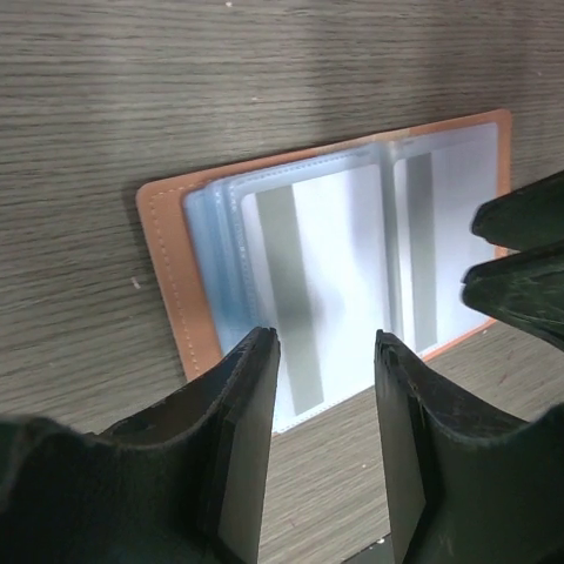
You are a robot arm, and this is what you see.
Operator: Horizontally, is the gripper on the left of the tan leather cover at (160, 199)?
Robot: no
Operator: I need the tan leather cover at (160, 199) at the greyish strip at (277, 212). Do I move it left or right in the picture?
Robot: right
